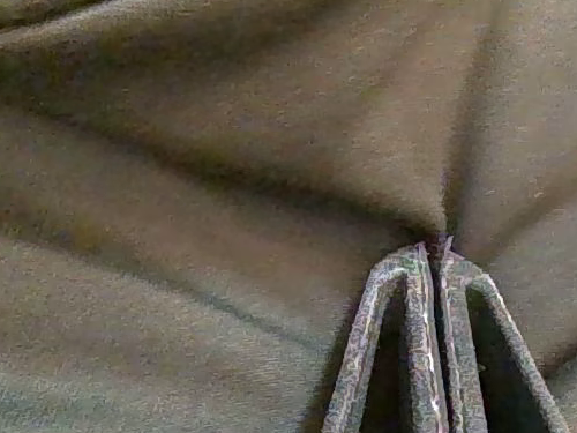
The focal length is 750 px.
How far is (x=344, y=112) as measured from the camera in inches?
4.96

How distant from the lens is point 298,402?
0.119m

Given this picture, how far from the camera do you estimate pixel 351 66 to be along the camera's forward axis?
0.126 m

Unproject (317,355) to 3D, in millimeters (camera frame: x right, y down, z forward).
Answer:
(5, 23, 122)

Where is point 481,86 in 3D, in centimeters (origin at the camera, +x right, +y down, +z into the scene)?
(3.5, -2.3, 13.3)

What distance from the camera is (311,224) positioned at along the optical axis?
127mm

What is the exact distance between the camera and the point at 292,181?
0.125 m

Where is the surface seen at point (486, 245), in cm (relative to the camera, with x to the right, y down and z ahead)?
(3.5, 0.5, 13.0)

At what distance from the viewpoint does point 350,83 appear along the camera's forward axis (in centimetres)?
12.6

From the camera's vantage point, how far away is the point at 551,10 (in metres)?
0.135

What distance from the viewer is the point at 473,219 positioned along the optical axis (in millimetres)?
130

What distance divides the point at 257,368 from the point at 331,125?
41 mm

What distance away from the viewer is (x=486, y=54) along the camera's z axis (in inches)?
5.27
